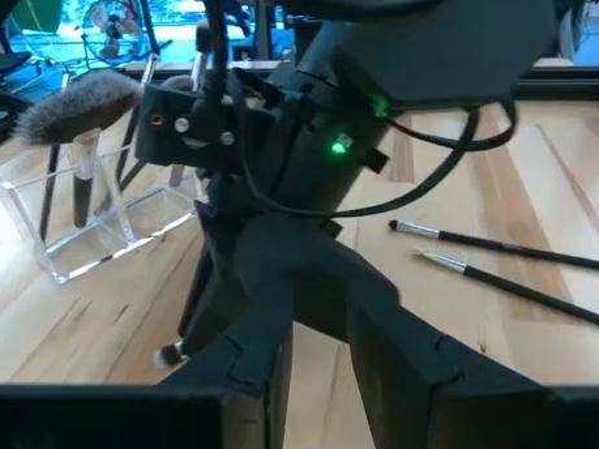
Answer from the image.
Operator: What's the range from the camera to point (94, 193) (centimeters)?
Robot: 31.0 centimeters.
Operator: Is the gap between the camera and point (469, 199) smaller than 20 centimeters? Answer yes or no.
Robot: No
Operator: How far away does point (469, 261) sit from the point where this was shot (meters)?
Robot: Somewhere near 0.293 meters.
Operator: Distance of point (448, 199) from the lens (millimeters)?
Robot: I'd say 361 millimeters.
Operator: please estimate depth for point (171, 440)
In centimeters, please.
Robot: About 3.6 centimeters from the camera.
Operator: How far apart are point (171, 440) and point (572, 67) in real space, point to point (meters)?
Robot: Just about 0.670 meters.
